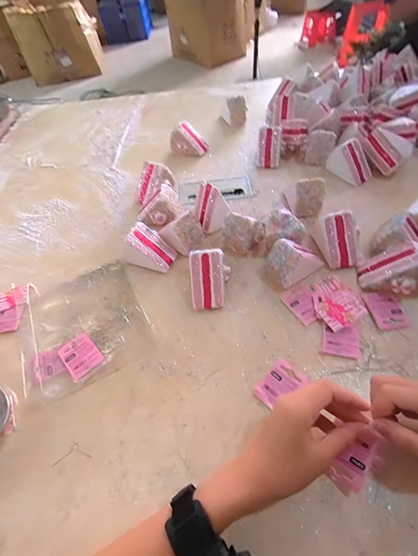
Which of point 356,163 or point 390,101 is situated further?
point 390,101

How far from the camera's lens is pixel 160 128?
2.680 ft

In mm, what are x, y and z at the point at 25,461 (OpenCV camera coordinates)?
(-215, 215, 334)

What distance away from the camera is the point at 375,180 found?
59.4 cm

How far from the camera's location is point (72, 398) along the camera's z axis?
37.0cm

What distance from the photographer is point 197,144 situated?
0.71m

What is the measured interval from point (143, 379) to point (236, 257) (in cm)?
25.5

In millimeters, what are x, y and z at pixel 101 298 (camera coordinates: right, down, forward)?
(-176, 34, 469)

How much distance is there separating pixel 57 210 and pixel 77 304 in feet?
0.91

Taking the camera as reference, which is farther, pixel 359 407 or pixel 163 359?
pixel 163 359

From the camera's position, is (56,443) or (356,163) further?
(356,163)

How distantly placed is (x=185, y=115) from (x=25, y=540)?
3.097 ft

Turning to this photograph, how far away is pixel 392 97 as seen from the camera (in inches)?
27.43

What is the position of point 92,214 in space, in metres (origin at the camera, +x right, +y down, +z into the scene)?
(-0.247, -0.136, 0.608)

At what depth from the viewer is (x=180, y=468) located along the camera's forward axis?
0.32 meters

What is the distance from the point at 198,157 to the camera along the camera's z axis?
28.02 inches

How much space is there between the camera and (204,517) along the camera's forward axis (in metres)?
0.25

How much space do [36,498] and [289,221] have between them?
48.5cm

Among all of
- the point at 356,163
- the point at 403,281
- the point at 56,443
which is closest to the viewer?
the point at 56,443

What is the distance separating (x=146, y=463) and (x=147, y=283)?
258 millimetres

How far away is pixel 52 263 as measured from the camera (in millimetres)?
525

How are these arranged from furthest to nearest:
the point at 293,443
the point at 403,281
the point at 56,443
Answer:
the point at 403,281 > the point at 56,443 > the point at 293,443

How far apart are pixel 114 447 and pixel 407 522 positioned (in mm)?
310
